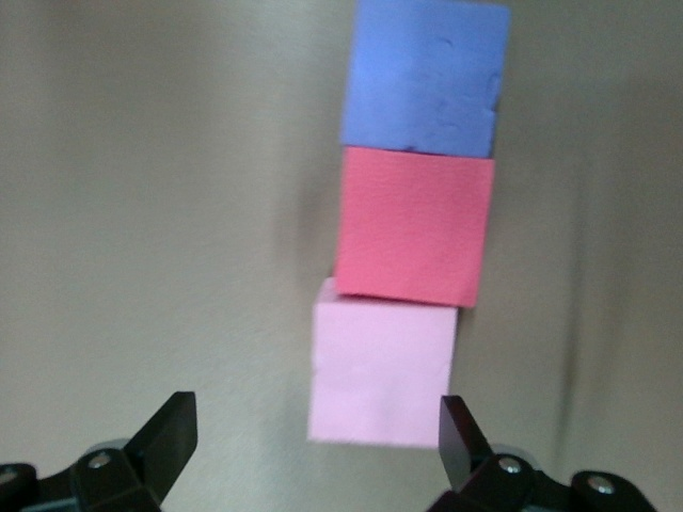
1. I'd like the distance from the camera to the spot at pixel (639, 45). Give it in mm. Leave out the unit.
210
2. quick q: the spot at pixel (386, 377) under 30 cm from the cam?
Yes.
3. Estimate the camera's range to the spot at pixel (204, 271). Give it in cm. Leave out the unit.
23.3
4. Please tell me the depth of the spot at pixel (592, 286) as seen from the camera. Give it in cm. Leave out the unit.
22.6
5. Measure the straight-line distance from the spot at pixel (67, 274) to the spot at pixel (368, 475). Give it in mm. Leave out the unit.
212
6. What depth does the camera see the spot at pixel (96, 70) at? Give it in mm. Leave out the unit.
222
